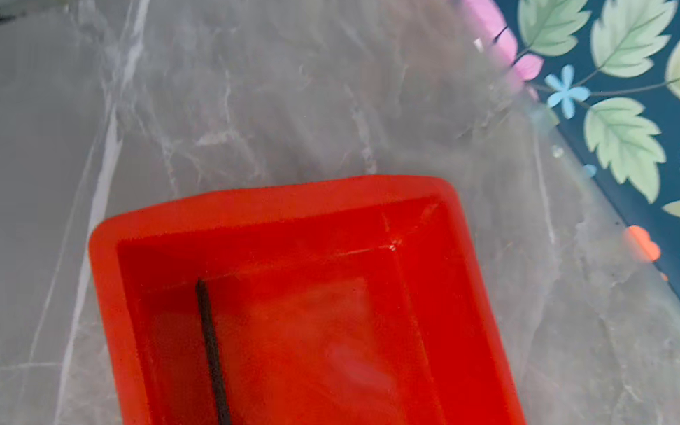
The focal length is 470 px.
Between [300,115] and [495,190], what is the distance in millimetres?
123

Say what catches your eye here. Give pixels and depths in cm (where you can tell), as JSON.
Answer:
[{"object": "screwdriver", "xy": [222, 381], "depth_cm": 19.7}, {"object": "red bin", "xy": [271, 194]}]

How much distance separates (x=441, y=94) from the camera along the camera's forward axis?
0.991 feet

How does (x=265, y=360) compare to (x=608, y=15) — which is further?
(x=608, y=15)

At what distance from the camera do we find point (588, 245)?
0.966 ft

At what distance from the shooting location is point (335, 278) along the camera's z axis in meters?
0.23

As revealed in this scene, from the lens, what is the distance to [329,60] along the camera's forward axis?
284mm

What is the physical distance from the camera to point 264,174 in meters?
0.25

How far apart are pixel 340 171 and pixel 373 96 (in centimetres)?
5.3

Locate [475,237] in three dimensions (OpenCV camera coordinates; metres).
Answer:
(0.080, 0.014, 0.266)

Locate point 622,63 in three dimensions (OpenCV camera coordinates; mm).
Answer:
(190, -95, 291)

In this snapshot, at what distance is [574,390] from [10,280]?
0.875 feet

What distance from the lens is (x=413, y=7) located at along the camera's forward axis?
1.062ft

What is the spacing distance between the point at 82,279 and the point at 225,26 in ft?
0.45

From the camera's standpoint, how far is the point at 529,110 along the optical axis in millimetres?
324

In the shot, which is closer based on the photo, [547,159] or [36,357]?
[36,357]

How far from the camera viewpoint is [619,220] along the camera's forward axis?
1.024 feet

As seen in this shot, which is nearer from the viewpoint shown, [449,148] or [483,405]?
[483,405]
